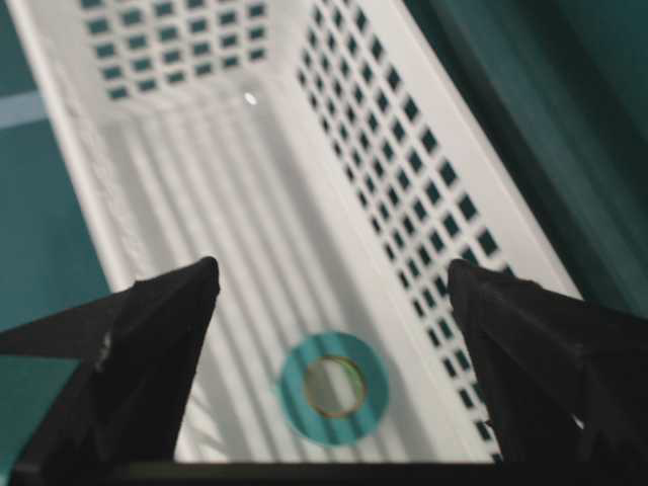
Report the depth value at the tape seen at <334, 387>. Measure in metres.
Approximately 0.315m.
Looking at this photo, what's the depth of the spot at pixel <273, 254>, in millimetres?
Approximately 344mm.
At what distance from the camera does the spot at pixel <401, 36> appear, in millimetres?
Approximately 254mm.
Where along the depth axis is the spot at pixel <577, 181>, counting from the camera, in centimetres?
Approximately 35.5cm.
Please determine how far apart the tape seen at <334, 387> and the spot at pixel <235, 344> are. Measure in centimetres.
Approximately 5.3cm.
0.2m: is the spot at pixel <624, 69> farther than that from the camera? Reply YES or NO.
YES.
